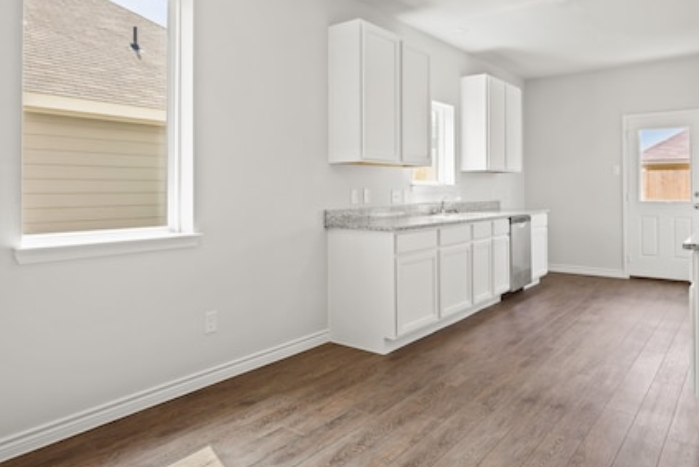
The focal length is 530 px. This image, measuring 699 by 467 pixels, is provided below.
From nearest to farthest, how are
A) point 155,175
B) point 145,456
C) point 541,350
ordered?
1. point 145,456
2. point 155,175
3. point 541,350

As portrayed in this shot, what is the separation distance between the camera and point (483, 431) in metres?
2.59

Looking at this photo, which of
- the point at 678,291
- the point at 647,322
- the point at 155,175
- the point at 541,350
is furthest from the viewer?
the point at 678,291

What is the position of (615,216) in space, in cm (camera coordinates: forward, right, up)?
(677, 343, 22)

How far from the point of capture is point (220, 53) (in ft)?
10.5

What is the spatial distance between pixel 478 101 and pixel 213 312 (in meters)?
3.87

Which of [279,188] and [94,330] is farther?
[279,188]

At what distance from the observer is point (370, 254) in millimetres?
3831

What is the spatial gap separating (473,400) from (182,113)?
2320mm

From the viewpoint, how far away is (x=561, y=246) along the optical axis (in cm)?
726

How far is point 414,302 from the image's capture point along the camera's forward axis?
155 inches

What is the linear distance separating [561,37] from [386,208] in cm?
262

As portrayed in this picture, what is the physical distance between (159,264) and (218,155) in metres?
0.74

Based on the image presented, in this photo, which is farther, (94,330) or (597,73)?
(597,73)

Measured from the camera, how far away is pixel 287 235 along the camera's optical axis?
374 centimetres

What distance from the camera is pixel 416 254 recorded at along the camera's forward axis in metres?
3.93

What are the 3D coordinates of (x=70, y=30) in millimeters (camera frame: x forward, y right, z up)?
(2667, -1404, 1025)

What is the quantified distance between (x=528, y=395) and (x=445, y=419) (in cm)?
60

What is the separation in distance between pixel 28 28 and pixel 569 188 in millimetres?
6488

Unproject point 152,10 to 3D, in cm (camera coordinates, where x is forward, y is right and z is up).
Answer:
(302, -113, 128)

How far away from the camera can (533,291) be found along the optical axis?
19.7 feet

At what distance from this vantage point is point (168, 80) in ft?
10.2

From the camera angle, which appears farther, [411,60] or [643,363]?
[411,60]
